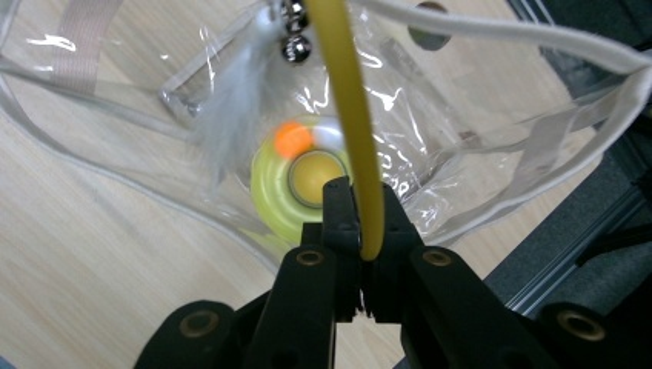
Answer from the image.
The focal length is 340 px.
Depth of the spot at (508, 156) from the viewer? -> 0.372 m
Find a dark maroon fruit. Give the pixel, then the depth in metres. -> I'd need a view that shows the dark maroon fruit, and this one doesn't.
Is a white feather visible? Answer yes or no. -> yes
